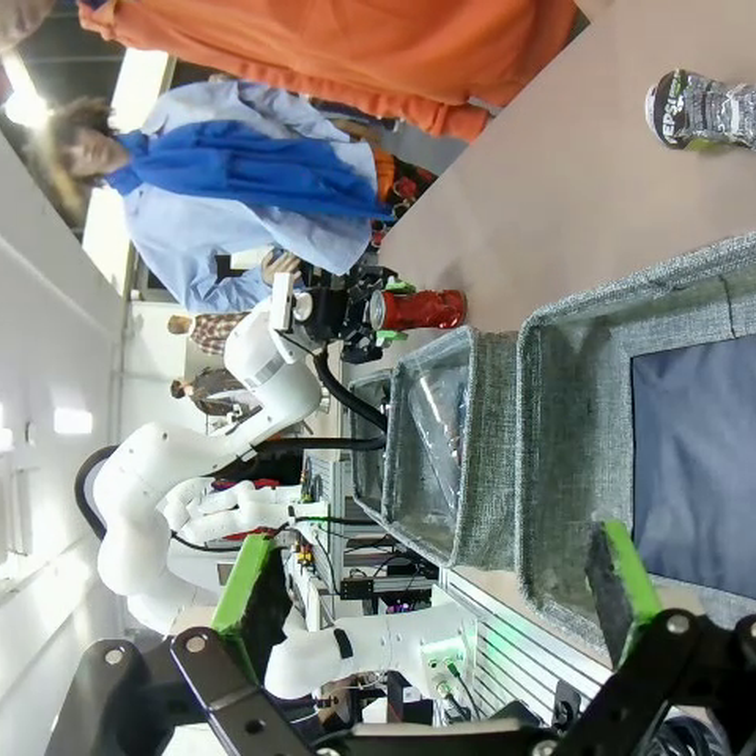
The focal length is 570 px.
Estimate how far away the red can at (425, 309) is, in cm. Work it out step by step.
Real span ≈ 12.7 cm
Endpoints: (370, 311), (465, 308)
Span in pixels = √((465 - 370)² + (311 - 308)²) = 95 px
Depth = focal length × real span / span in pixels = 570 × 12.7 / 95 = 76.2 cm
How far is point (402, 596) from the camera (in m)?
2.347
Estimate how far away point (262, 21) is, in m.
0.548
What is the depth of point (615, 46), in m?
0.435
